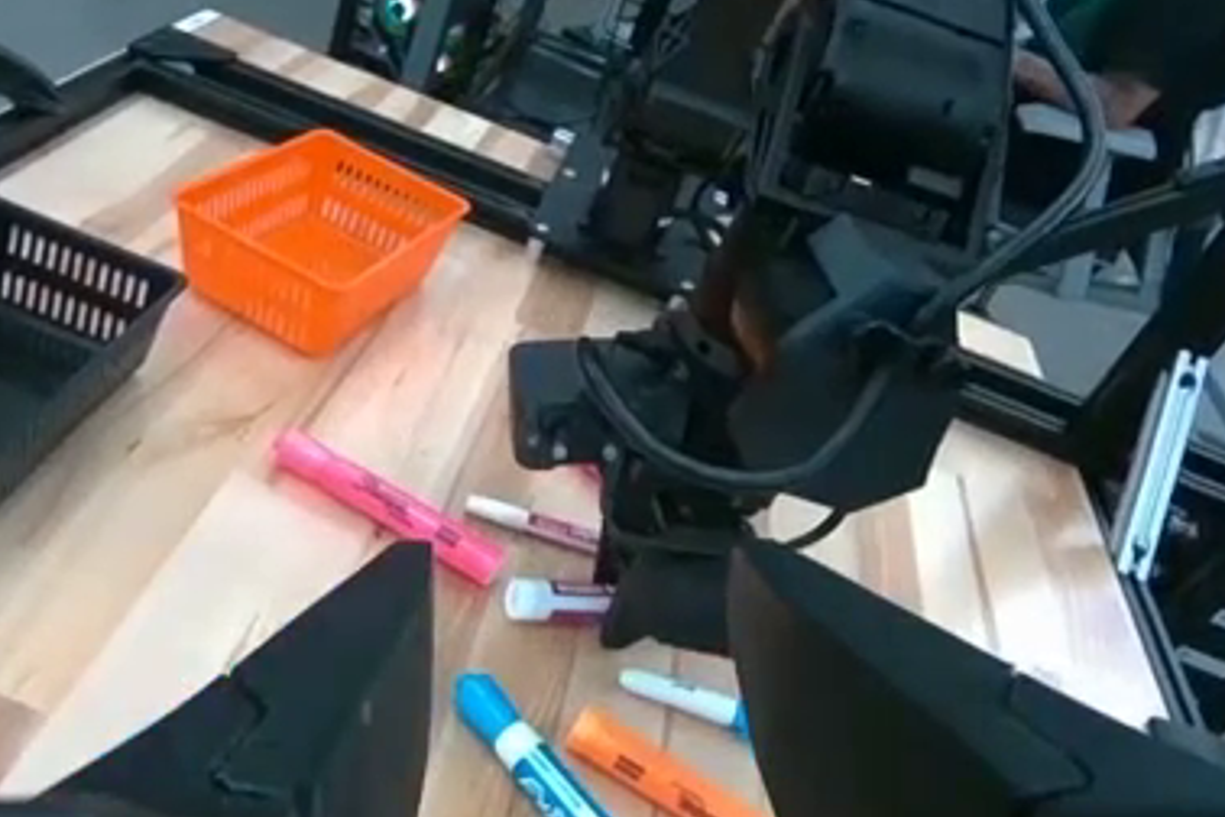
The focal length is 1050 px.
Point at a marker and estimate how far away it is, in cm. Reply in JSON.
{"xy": [471, 552], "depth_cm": 47.2}
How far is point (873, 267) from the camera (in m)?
0.30
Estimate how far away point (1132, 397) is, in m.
0.70
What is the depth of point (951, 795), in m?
0.07
